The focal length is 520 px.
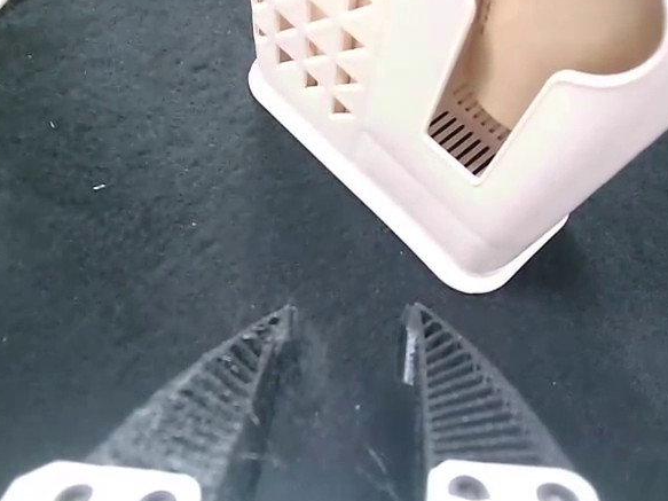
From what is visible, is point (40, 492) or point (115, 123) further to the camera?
point (115, 123)

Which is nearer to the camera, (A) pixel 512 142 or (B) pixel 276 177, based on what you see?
(A) pixel 512 142

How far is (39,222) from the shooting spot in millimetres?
193

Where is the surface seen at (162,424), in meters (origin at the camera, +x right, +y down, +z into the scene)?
(-0.030, 0.031, 0.092)

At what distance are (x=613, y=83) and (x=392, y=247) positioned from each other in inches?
4.15

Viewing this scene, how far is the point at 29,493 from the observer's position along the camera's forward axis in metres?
0.07

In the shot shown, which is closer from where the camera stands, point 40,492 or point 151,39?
point 40,492

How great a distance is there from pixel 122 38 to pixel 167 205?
0.09m

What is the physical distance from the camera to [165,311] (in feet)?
0.60

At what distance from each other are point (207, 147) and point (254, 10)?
0.06 meters

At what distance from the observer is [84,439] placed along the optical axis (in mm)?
166

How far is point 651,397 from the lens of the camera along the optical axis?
18.8cm

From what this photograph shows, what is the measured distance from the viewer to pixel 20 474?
16.1cm

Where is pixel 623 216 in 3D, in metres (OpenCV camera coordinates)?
(0.118, -0.014, 0.214)

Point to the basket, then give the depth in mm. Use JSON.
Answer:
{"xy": [393, 153], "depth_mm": 180}

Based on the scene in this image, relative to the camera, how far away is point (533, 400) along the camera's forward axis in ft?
0.60

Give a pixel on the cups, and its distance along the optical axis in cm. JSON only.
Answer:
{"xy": [542, 37], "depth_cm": 11.4}

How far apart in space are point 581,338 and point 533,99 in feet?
0.35

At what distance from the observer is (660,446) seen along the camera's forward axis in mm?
183
